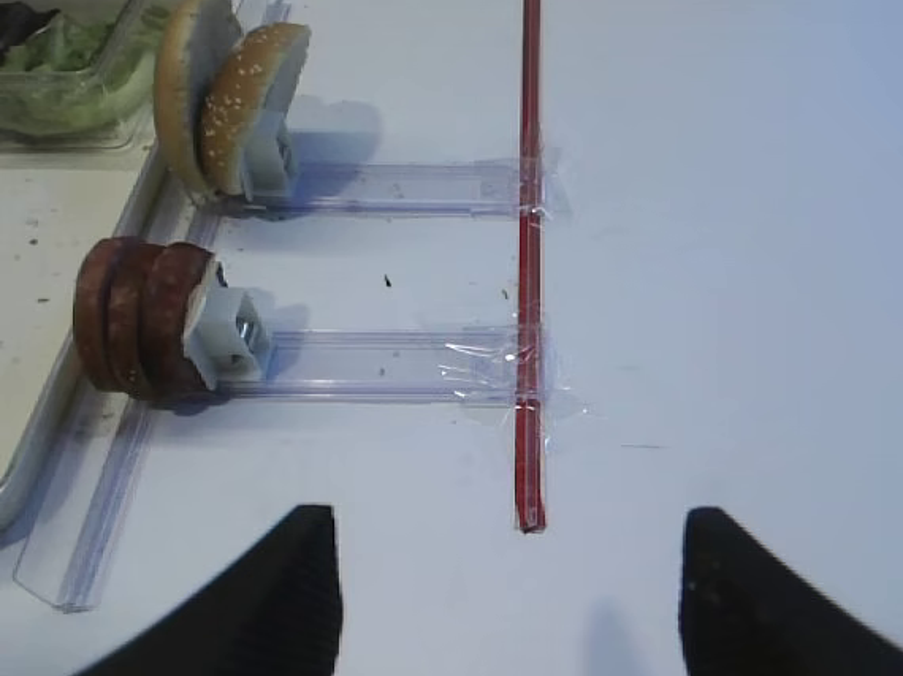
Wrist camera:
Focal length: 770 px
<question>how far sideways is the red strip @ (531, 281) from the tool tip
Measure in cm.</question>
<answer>right by 1.2</answer>
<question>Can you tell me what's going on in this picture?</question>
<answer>Burger ingredients, including bun halves and brown patties, are held in clear plastic rails on a white surface, with a red strip taped across the rails and dark gripper fingers at the bottom edge.</answer>
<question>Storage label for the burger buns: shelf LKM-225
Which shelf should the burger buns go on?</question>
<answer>The burger buns should go on shelf LKM-225.</answer>
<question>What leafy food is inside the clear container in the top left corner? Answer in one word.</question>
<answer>Lettuce</answer>
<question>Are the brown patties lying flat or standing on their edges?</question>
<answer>The patties are standing on their edges, side by side.</answer>
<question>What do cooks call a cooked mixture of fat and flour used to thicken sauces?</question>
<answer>A roux</answer>
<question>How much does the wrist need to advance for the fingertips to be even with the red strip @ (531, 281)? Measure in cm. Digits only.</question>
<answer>26.2</answer>
